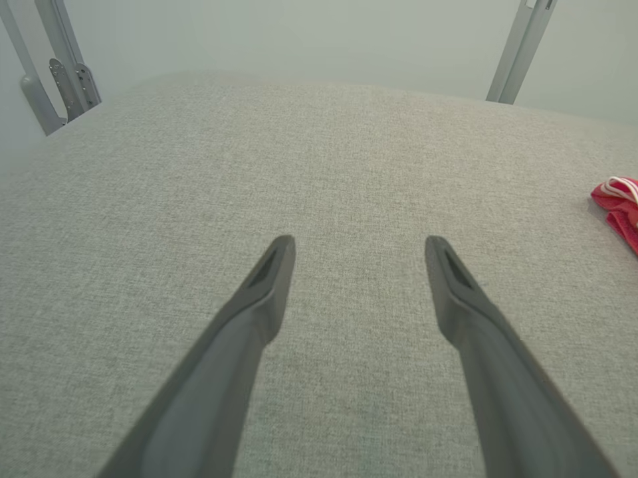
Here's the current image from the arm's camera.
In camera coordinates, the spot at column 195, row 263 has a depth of 191 millimeters.
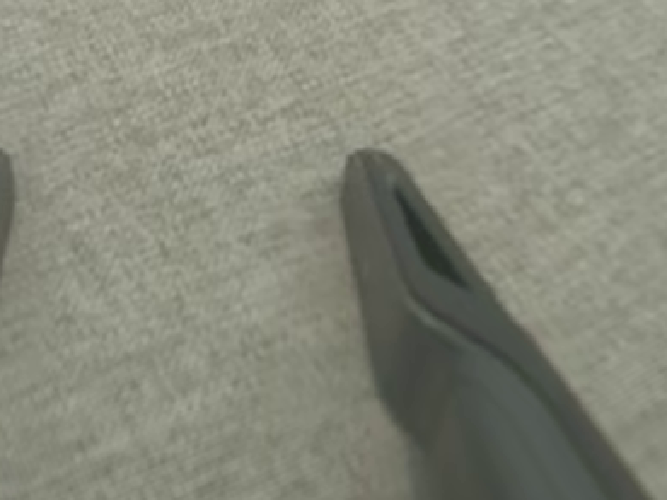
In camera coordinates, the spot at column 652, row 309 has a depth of 103 millimeters.
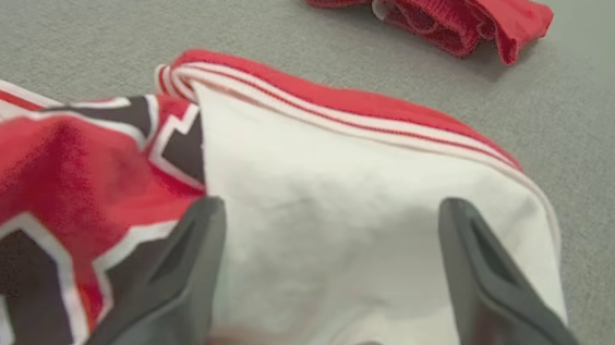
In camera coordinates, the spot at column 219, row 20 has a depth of 334 millimeters.
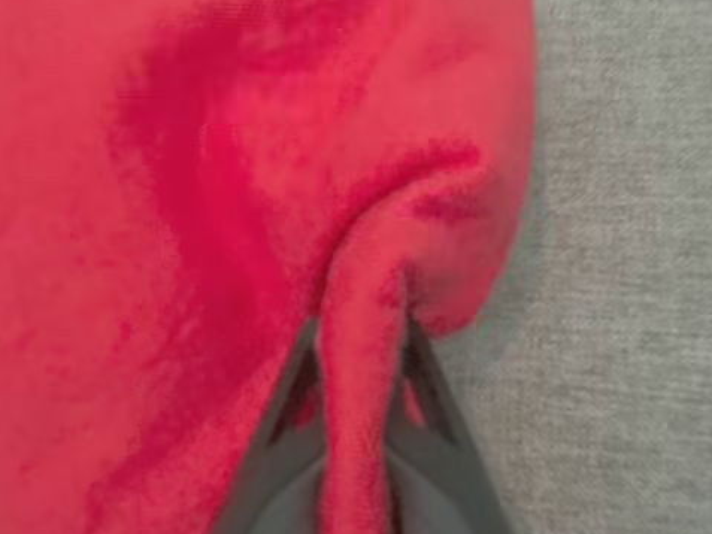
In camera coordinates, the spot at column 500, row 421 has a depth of 119 millimeters.
